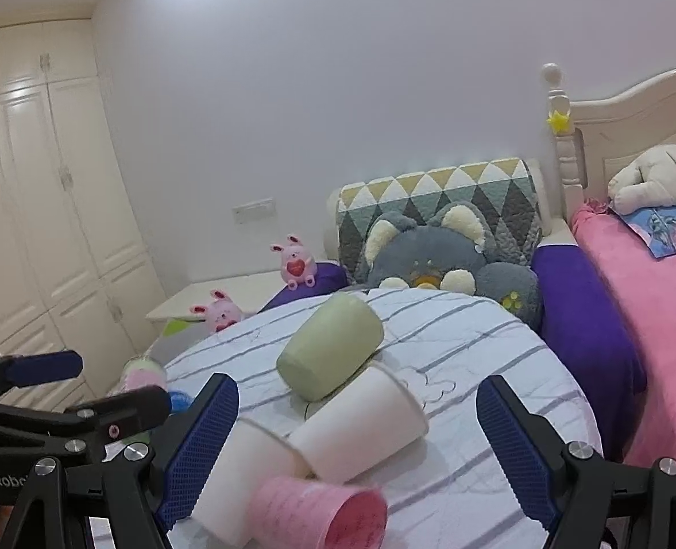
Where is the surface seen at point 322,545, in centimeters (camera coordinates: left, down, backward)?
(1.0, 13.8, -14.2)

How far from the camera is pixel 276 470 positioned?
8.23 inches

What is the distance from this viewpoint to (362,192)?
120.3 cm

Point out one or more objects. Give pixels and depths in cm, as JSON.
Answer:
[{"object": "pink cup", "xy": [321, 523], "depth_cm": 15.0}]

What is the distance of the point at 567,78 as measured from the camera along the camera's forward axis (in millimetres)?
840

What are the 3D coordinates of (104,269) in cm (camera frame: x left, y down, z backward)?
(135.8, -4.0, -174.0)

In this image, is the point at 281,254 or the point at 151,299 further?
the point at 151,299

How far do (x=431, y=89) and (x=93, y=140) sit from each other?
1.904 meters

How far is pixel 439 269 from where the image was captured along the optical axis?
92.0 centimetres

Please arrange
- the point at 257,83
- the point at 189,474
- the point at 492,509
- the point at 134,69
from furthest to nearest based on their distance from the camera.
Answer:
the point at 134,69
the point at 257,83
the point at 492,509
the point at 189,474

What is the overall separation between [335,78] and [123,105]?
1.350 meters

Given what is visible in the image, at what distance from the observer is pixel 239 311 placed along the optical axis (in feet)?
2.668

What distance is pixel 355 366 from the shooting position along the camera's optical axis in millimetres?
351

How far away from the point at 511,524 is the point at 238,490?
177 millimetres

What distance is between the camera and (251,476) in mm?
202

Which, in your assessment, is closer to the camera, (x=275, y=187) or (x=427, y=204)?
(x=427, y=204)

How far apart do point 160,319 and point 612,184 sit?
1938mm

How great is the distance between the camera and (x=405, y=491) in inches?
8.38
